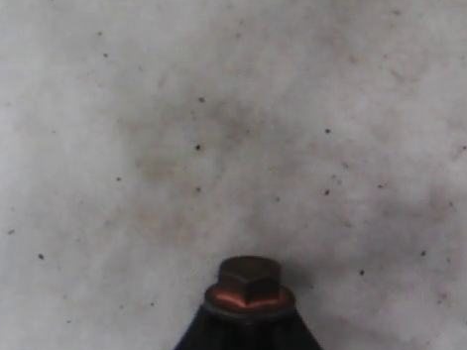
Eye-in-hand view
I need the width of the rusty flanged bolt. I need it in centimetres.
1.7cm

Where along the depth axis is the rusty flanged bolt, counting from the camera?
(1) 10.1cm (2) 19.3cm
(1) 10.1cm

